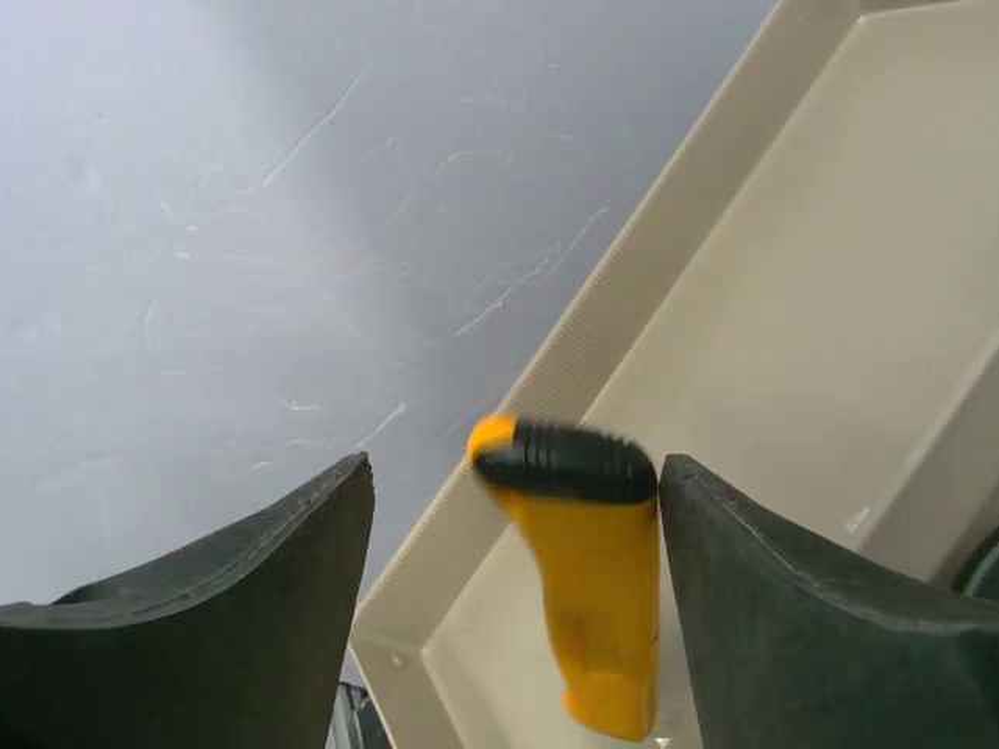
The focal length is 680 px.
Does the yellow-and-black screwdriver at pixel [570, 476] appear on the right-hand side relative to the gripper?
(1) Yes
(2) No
1
